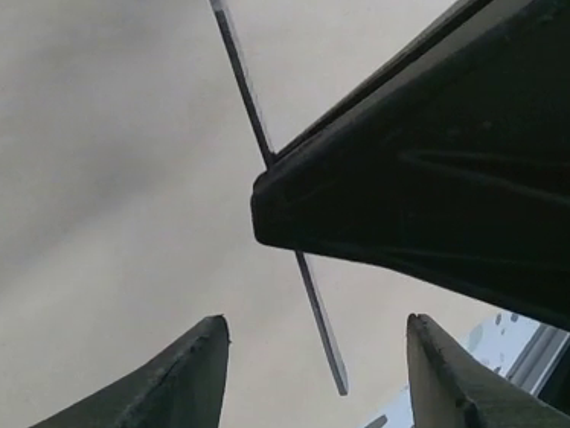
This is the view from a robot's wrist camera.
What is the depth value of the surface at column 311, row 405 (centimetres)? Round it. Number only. 29
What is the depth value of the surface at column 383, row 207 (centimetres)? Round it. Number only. 11
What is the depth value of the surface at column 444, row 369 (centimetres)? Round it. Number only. 10
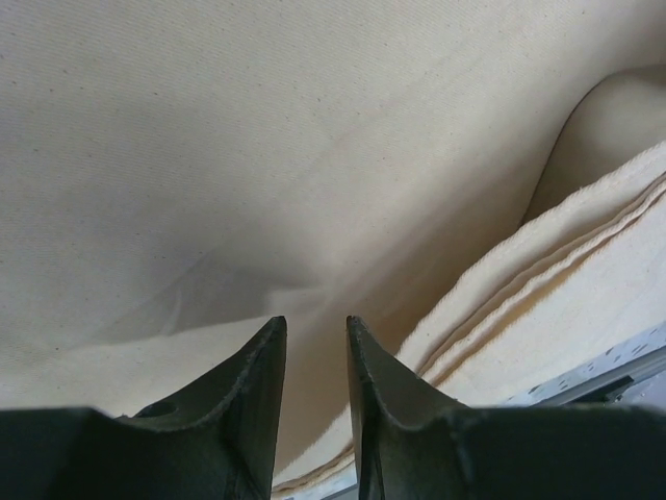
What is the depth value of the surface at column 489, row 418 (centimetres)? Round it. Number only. 3
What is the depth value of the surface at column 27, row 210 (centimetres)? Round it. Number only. 10
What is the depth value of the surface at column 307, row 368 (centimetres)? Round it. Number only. 20
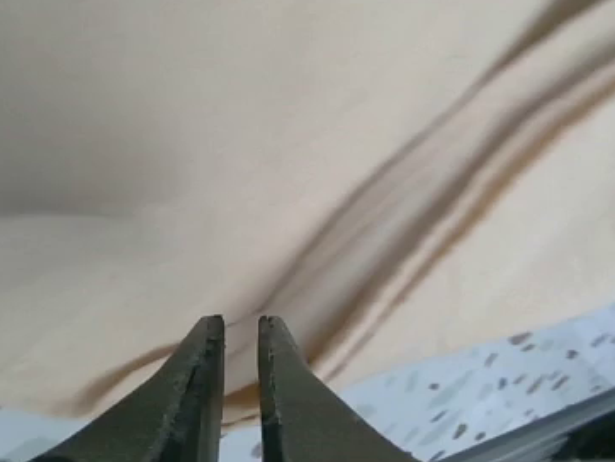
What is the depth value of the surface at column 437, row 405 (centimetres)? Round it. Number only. 39
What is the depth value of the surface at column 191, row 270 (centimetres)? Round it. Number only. 20
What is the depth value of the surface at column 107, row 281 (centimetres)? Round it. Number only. 18
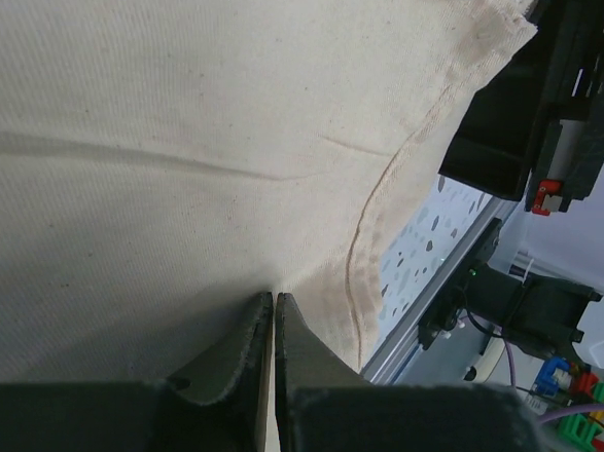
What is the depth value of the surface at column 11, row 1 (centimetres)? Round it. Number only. 6
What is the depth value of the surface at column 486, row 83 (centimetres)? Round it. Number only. 17
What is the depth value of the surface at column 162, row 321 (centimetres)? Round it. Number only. 12
